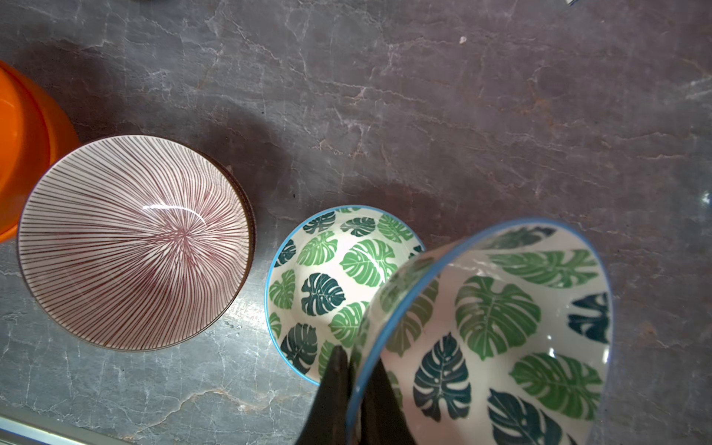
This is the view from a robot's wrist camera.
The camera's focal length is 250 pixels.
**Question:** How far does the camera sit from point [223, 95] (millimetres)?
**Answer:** Approximately 211 mm.

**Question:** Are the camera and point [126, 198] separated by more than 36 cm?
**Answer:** no

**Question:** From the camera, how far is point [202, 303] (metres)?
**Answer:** The depth is 0.166 m.

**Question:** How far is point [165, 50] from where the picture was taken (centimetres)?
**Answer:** Point [165, 50] sits about 20.4 cm away.

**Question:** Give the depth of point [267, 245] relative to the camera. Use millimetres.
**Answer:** The depth is 218 mm.

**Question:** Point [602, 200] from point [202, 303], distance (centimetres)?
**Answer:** Roughly 37.5 cm.

